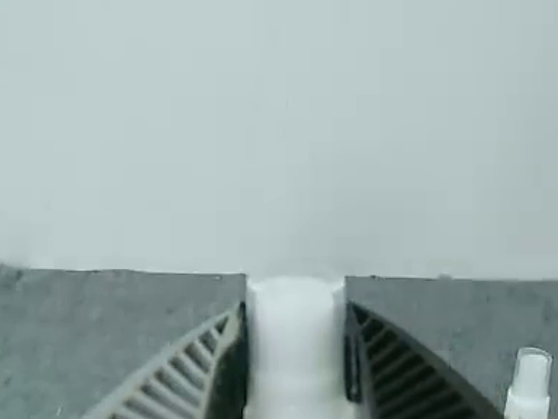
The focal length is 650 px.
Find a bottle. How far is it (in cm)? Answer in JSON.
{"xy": [528, 393], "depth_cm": 35.3}
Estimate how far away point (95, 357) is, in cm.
47.0
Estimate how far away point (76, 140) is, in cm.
52.9
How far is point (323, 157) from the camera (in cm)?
55.0
